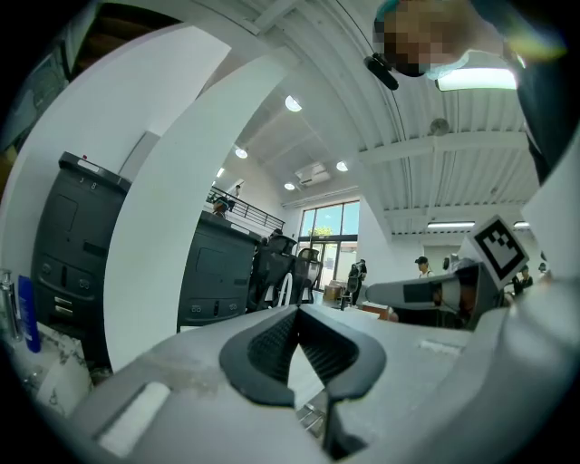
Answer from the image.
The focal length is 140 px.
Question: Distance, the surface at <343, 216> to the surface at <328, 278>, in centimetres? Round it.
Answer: Looks like 287 cm.

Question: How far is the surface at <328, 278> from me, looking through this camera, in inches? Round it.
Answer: Roughly 222 in.

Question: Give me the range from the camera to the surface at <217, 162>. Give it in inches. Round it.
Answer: It's 15 in away.

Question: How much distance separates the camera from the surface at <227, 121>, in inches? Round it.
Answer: That's 15 in.

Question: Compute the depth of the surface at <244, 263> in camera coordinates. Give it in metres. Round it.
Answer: Depth: 0.81 m.

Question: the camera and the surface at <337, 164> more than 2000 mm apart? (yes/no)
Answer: yes

